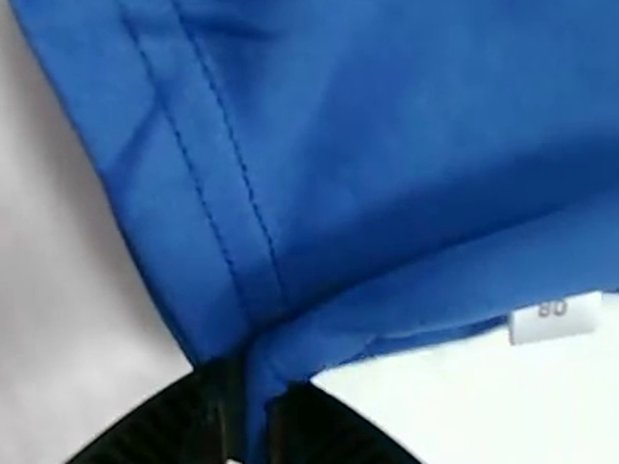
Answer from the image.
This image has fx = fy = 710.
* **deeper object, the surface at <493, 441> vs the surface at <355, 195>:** the surface at <493, 441>
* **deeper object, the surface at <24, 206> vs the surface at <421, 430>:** the surface at <421, 430>
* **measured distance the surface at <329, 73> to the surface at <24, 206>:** 6 cm
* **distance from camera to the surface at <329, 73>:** 12 cm
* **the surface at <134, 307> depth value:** 14 cm
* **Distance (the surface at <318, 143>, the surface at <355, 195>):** 1 cm
